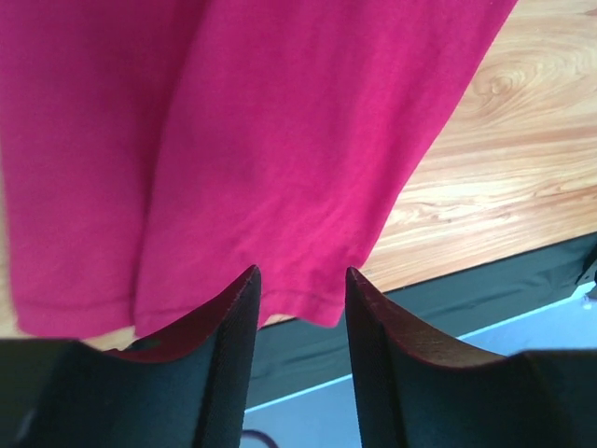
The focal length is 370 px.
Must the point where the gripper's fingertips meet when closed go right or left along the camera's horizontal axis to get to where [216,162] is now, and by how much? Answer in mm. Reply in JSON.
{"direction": "left", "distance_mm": 40}

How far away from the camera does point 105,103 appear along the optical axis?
5.34 inches

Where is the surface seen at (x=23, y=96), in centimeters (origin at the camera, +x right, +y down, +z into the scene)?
(-9.8, -4.6, 12.6)

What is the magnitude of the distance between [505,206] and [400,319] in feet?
0.744

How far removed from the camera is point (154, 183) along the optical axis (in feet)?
0.538

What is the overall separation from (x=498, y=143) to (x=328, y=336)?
0.634 ft

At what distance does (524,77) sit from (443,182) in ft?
0.235

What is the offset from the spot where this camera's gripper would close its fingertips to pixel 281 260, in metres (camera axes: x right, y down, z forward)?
(-0.013, 0.001, 0.078)

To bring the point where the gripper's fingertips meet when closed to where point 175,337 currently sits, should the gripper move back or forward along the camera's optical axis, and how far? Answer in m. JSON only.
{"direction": "back", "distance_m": 0.072}

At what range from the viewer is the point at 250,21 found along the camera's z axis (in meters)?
0.134

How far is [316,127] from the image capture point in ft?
0.568

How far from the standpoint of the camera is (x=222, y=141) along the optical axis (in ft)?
0.532

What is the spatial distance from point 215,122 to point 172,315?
0.404 feet

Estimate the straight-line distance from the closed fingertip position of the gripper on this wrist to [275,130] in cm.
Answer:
6.8

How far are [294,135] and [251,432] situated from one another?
337 millimetres

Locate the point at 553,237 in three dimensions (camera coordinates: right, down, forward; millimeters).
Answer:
(233, 10, 338)

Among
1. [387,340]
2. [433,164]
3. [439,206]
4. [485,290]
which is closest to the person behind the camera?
[387,340]

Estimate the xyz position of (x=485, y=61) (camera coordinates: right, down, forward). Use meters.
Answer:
(0.092, -0.084, 0.183)

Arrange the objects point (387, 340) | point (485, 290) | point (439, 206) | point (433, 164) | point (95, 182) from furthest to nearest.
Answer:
1. point (485, 290)
2. point (439, 206)
3. point (433, 164)
4. point (95, 182)
5. point (387, 340)

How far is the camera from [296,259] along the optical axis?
0.232 meters

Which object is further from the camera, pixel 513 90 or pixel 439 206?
pixel 439 206

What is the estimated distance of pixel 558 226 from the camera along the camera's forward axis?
0.326 meters

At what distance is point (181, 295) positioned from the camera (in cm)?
21.2

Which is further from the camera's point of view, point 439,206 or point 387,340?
point 439,206

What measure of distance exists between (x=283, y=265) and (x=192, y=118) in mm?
111

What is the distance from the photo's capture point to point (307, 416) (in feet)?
1.314

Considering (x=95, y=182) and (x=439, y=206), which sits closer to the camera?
(x=95, y=182)
